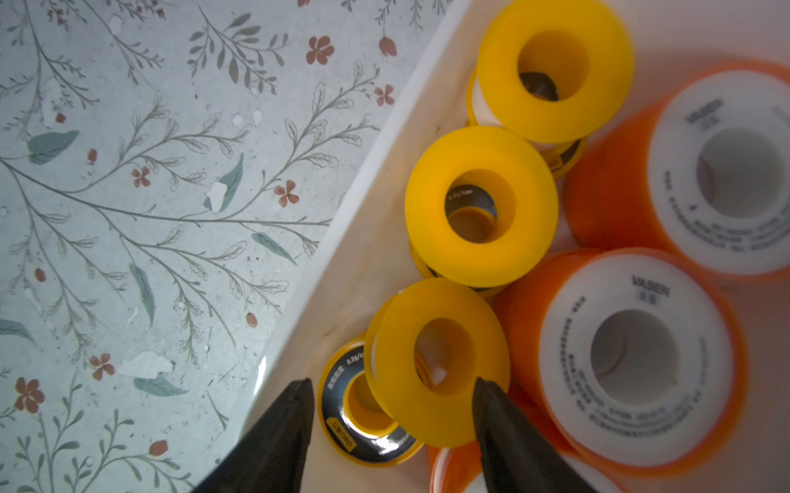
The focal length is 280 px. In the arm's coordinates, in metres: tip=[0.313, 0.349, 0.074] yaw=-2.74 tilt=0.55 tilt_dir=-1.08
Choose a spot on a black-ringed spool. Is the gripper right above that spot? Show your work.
Black-ringed spool: pixel (359, 410)
Going straight down, the gripper lands at: (393, 393)
Gap right in the picture ≈ -0.018 m
Gap up in the picture ≈ -0.021 m
Picture right, in the arm's axes = (cos(yaw), sin(yaw)) = (cos(-2.74), sin(-2.74)) = (-0.920, -0.391)
Picture up, in the arm's axes = (-sin(yaw), cos(yaw)) = (0.391, -0.920)
Move = gap right × picture right + gap up × picture up = -0.018 × (-0.920, -0.391) + (-0.021) × (0.391, -0.920) = (0.008, 0.026) m
New position = tip + move = (0.313, 0.349) + (0.008, 0.026) = (0.321, 0.375) m
Distance to move = √(0.008² + 0.026²) = 0.027 m
Lined up (within 0.02 m)? 0.027 ≥ 0.02, so no
